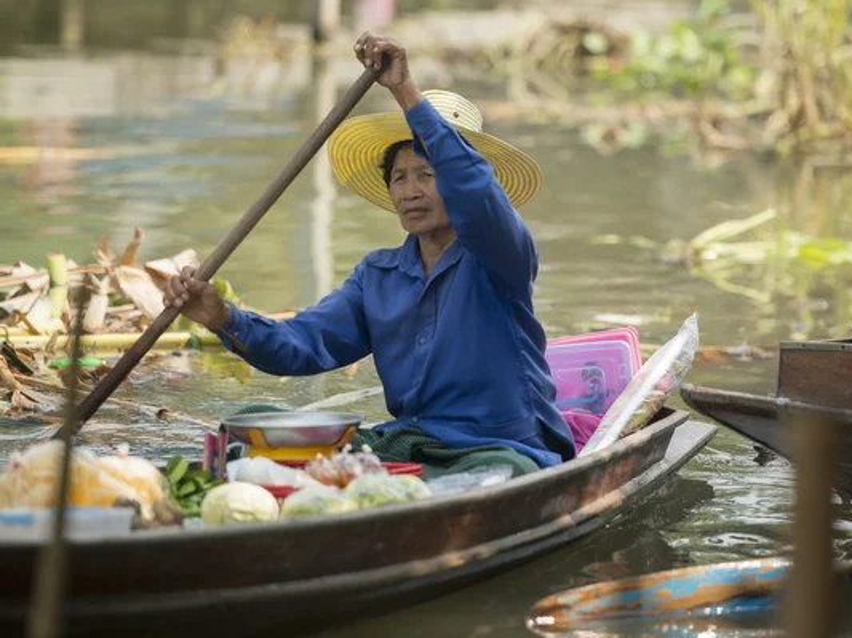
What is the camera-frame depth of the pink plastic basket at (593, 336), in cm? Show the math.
Edges: (547, 342), (641, 359)
Physical size parallel to the image plane ~ 30.3 cm
Size in pixels = sqrt((641 - 547)**2 + (359 - 342)**2) = 96 px
Focal length ~ 3010 px
Depth = focal length * physical size / size in pixels = 3010 * 30.3 / 96 = 950.0 cm
